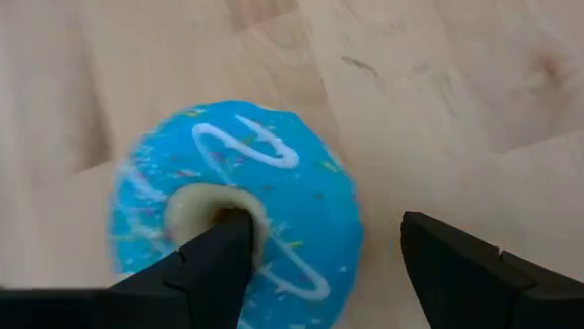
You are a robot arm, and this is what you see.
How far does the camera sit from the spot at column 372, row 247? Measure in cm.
It's roughly 11.6 cm from the lens.
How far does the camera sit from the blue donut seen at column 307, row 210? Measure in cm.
It's roughly 9.3 cm from the lens.
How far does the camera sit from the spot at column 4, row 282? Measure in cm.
It's roughly 15.1 cm from the lens.
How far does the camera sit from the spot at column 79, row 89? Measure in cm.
It's roughly 14.8 cm from the lens.
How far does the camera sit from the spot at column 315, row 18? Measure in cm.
It's roughly 12.5 cm from the lens.
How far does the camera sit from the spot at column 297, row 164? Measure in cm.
It's roughly 9.4 cm from the lens.
